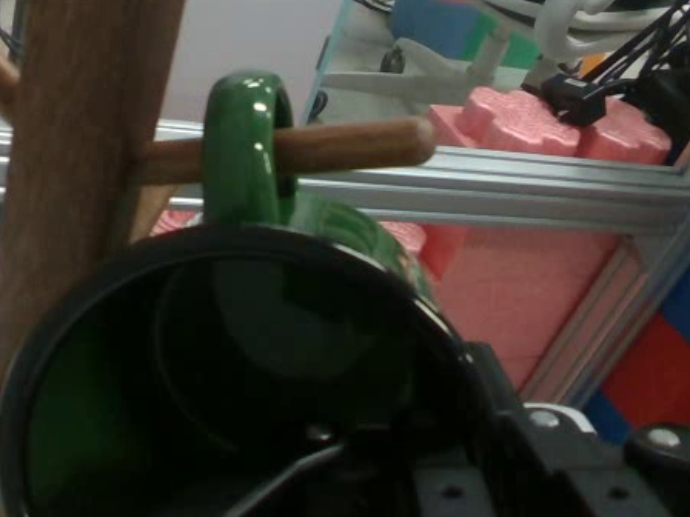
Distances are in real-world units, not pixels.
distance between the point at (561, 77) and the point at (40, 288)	1.0 metres
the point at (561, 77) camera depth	1.1 metres
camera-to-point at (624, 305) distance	1.2 metres
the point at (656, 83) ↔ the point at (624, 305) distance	0.3 metres
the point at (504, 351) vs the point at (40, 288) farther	the point at (504, 351)
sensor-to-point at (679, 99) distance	1.2 metres
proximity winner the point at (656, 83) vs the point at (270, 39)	the point at (270, 39)
